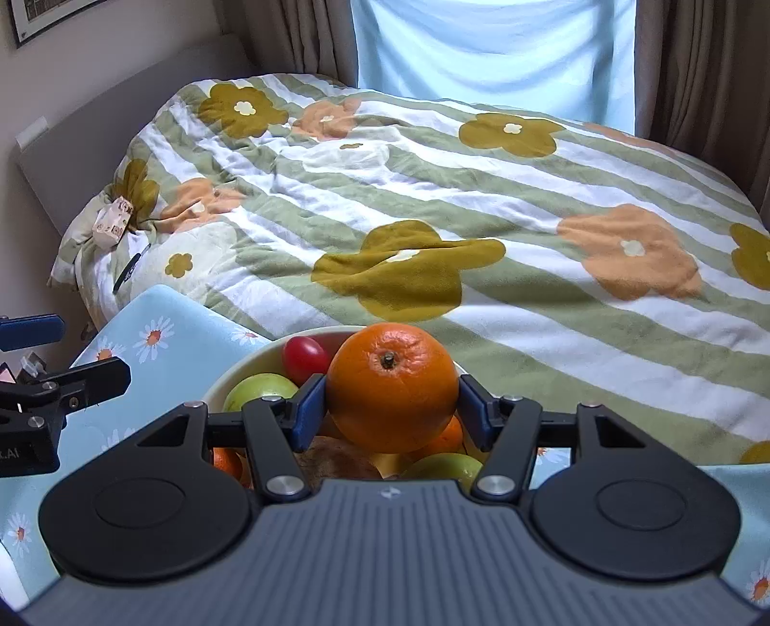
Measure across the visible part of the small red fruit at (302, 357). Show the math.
Actual size ≈ 2.8 cm
Edge pixels: (284, 367), (323, 348)
Size in pixels = sqrt((323 - 284)^2 + (367 - 348)^2) = 43 px
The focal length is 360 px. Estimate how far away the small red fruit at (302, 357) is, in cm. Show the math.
Distance from the camera = focal length * actual size / size in pixels = 360 * 2.8 / 43 = 23.4 cm
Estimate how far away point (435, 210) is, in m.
0.67
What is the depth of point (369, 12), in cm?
112.1
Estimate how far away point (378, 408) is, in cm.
11.7
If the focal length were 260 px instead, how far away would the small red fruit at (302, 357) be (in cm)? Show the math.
Distance from the camera = focal length * actual size / size in pixels = 260 * 2.8 / 43 = 16.9 cm
